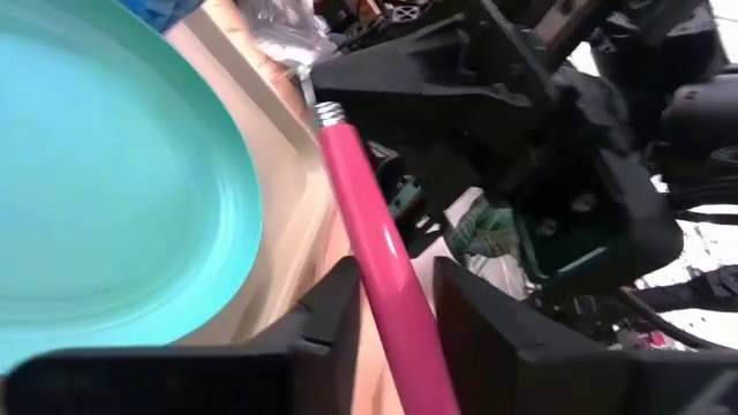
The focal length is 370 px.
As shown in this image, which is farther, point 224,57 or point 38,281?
point 224,57

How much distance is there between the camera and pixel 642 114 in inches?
6.33

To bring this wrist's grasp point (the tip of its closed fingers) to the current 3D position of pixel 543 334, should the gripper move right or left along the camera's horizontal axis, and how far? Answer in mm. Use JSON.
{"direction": "right", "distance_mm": 19}

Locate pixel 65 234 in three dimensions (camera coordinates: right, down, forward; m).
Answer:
(-0.167, 0.013, 0.201)

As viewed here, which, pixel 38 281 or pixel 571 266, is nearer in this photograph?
pixel 571 266

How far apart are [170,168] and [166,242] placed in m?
0.063

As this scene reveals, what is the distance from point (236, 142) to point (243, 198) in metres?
0.050

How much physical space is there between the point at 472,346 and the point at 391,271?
0.103 ft

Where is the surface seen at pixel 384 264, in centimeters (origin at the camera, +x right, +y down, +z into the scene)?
(0.4, 1.5, 10.1)

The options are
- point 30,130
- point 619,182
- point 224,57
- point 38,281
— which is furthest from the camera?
point 224,57

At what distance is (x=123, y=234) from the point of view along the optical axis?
22.8cm

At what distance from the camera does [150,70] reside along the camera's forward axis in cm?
27.9

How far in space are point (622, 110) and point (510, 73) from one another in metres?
0.056

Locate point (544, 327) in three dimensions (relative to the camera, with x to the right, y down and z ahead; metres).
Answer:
(0.030, 0.021, 0.065)

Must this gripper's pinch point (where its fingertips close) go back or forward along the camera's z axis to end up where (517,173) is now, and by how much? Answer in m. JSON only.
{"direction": "forward", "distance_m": 0.056}

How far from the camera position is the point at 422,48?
0.151 meters

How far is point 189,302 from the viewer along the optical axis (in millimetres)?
231

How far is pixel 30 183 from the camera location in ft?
0.656

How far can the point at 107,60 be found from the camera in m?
0.262

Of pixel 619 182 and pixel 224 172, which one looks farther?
pixel 224 172

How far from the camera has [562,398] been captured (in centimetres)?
4.7

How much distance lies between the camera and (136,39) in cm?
26.8

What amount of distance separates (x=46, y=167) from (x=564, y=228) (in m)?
0.274

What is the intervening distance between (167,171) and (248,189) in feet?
0.195

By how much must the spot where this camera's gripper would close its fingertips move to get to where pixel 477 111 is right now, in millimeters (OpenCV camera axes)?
(32, -58, 38)

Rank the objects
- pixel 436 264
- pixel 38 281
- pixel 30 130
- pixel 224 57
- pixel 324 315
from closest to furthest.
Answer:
1. pixel 324 315
2. pixel 436 264
3. pixel 38 281
4. pixel 30 130
5. pixel 224 57

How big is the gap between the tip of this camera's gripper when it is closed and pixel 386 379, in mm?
315
